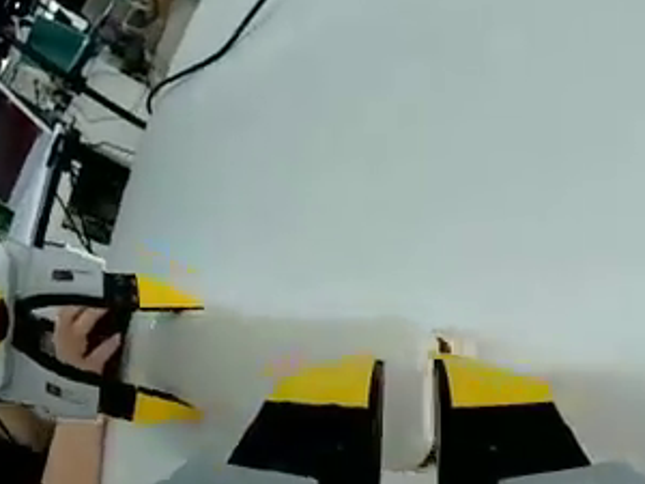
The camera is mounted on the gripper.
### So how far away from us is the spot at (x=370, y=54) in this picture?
Roughly 282 millimeters from the viewpoint.

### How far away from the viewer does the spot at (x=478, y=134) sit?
I'd estimate 199 millimeters.

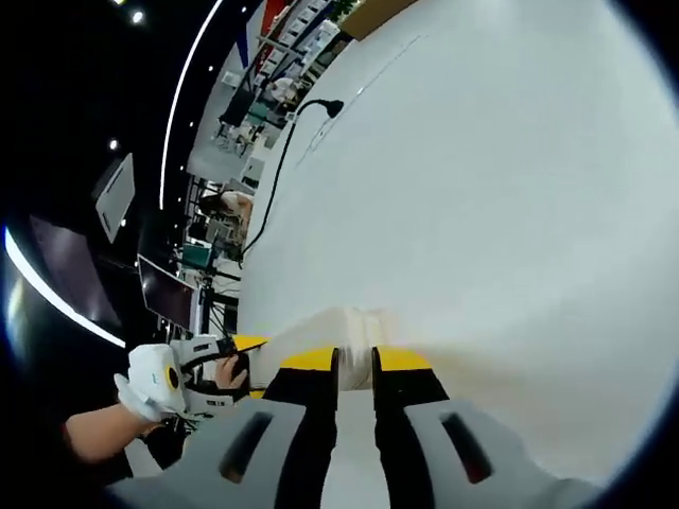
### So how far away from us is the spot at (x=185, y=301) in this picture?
Roughly 588 millimeters from the viewpoint.

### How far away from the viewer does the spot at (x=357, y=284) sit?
I'd estimate 187 millimeters.

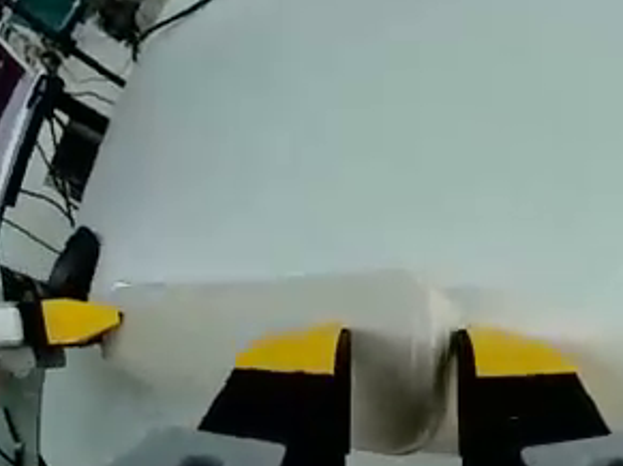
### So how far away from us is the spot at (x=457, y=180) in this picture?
Roughly 162 millimeters from the viewpoint.

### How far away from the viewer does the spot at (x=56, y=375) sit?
I'd estimate 431 millimeters.

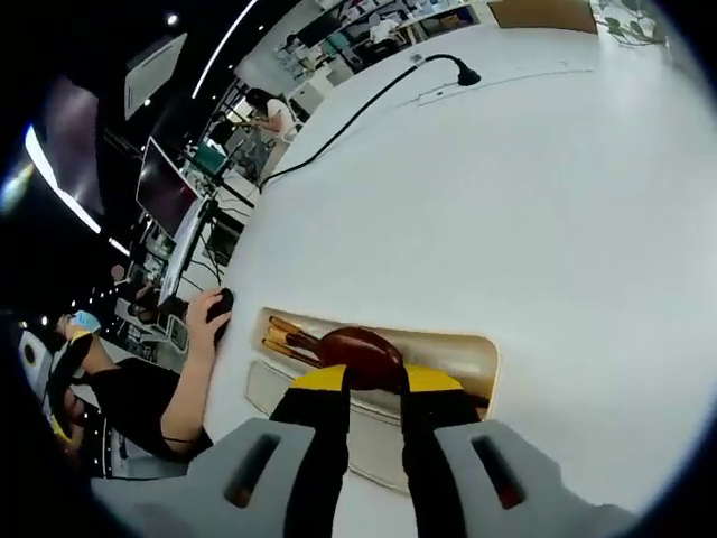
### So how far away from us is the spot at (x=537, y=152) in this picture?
Roughly 156 millimeters from the viewpoint.

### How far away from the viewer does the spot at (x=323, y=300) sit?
I'd estimate 231 millimeters.

